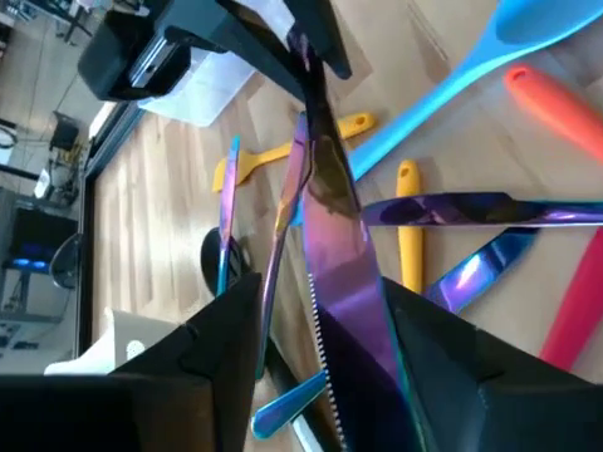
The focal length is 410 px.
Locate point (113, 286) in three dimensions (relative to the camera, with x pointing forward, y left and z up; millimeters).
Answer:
(584, 278, -90)

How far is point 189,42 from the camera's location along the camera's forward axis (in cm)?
19.6

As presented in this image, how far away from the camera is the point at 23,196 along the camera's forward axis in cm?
333.8

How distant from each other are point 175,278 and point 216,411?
433 mm

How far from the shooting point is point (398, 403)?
0.09 m

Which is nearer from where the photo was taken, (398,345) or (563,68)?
(398,345)

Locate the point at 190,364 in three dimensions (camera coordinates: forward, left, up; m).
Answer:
(0.061, 0.017, -0.021)

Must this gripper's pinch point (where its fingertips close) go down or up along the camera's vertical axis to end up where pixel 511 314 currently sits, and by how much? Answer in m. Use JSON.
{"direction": "down", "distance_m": 0.026}

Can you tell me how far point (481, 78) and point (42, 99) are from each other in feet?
16.56

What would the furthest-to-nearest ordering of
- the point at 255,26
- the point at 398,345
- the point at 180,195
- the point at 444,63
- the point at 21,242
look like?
the point at 21,242, the point at 180,195, the point at 444,63, the point at 255,26, the point at 398,345

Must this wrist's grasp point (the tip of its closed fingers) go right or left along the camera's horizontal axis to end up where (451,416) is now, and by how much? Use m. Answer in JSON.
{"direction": "right", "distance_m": 0.021}

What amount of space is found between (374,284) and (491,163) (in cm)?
18.0

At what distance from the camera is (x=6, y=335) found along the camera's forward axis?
317.8 cm

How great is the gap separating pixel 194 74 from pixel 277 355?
1.003ft

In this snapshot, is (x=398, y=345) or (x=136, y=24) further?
(x=136, y=24)

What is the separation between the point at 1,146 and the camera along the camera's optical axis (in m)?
4.03

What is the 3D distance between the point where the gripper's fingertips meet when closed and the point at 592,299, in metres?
0.15

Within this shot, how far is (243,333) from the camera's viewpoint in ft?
0.25

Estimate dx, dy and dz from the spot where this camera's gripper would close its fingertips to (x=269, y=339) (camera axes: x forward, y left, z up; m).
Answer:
(0.211, 0.029, -0.070)

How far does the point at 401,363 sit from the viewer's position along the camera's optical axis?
0.281ft

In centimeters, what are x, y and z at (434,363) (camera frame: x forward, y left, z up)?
(7.2, -2.3, -2.4)

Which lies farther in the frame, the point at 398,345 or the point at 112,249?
the point at 112,249

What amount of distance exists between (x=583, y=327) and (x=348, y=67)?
0.523 ft

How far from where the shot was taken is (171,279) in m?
0.47

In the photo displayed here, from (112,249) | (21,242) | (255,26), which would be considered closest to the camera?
(255,26)

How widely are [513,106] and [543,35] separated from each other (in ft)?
0.12

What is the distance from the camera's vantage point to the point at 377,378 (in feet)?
0.29
